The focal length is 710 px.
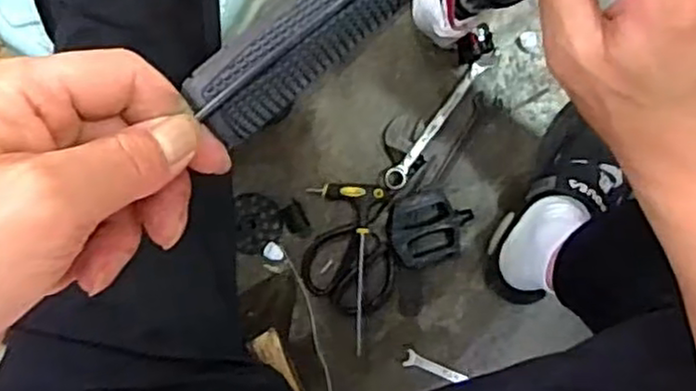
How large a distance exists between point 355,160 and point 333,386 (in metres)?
0.290

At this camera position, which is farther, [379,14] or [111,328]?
[111,328]

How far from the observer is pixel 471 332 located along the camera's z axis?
905 millimetres

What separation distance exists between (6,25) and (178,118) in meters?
0.500

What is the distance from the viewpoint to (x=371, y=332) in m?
0.899

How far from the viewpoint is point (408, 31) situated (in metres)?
0.852

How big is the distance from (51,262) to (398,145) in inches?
27.09

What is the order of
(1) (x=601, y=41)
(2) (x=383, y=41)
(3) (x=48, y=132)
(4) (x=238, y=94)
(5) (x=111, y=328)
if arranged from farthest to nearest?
1. (2) (x=383, y=41)
2. (5) (x=111, y=328)
3. (1) (x=601, y=41)
4. (4) (x=238, y=94)
5. (3) (x=48, y=132)

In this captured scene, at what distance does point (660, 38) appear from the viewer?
10.66 inches

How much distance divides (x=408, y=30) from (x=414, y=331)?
373 mm

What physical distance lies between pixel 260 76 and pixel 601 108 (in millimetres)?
146

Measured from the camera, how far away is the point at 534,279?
0.774m

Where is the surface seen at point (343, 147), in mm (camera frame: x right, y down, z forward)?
(-5, -59, 886)

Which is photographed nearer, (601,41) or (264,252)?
(601,41)

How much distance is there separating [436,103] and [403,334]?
0.292m

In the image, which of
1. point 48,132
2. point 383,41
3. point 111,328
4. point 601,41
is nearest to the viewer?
point 48,132

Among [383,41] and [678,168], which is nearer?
[678,168]

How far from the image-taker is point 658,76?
28.3 centimetres

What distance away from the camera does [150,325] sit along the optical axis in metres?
0.534

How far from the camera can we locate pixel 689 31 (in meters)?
0.268

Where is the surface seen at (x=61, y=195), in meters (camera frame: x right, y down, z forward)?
(-0.083, 0.000, 0.206)

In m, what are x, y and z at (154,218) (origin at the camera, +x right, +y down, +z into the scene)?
(-0.069, 0.008, 0.253)

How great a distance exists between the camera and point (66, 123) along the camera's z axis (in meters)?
0.233
